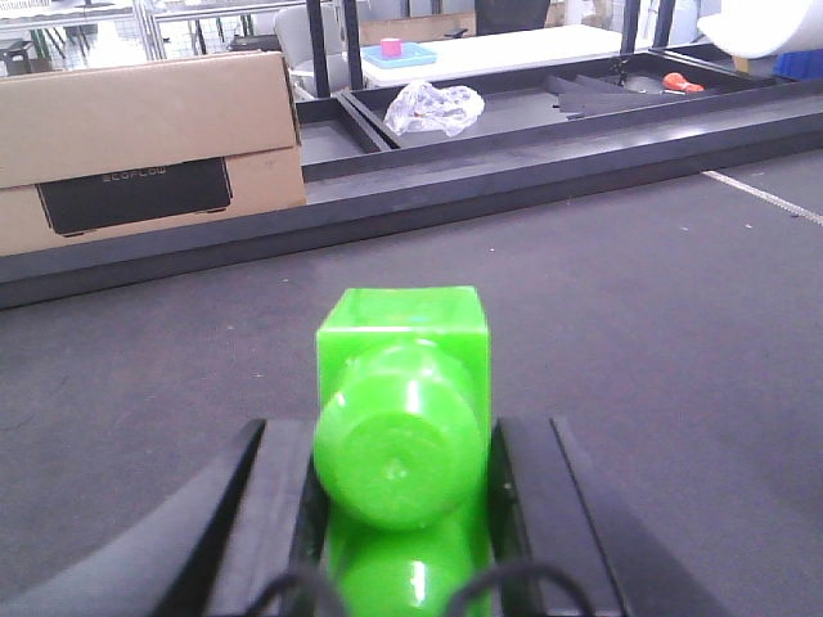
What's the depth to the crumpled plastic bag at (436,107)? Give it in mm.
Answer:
1843 millimetres.
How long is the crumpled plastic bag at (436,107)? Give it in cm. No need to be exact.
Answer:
28 centimetres.
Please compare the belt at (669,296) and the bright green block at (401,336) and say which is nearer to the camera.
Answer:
The bright green block.
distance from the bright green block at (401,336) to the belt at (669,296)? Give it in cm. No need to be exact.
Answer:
80 centimetres.
